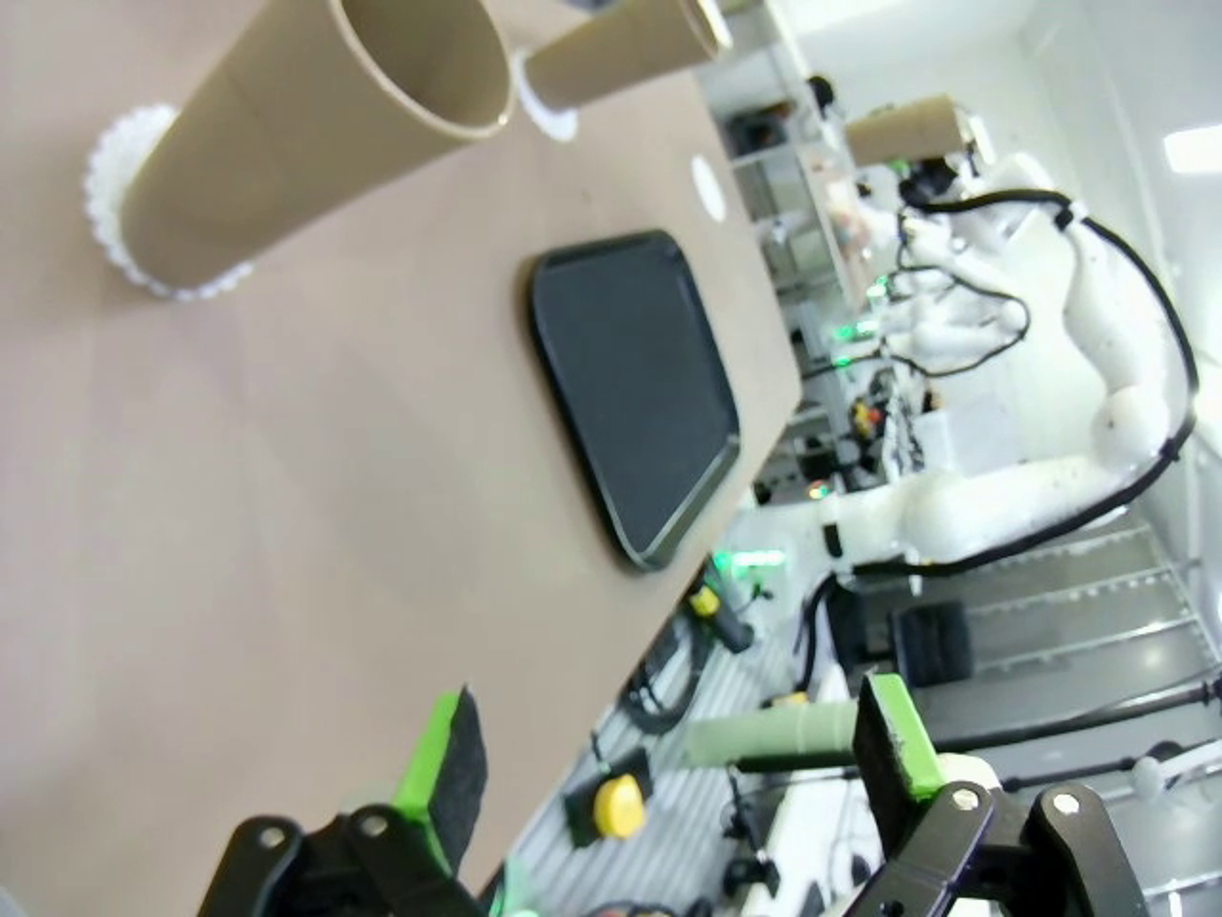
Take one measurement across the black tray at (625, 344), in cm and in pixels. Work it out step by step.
Actual size ≈ 26.2 cm
Opposite edges: (591, 244), (690, 523)
Apparent size = √((690 - 591)² + (523 - 244)²) = 296 px
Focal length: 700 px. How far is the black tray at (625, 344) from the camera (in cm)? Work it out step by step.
Depth = focal length × actual size / apparent size = 700 × 26.2 / 296 = 62.0 cm
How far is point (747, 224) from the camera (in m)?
1.085
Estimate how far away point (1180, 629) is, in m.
3.079
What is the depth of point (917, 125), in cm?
79.8
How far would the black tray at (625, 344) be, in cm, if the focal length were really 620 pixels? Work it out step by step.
Depth = focal length × actual size / apparent size = 620 × 26.2 / 296 = 54.9 cm
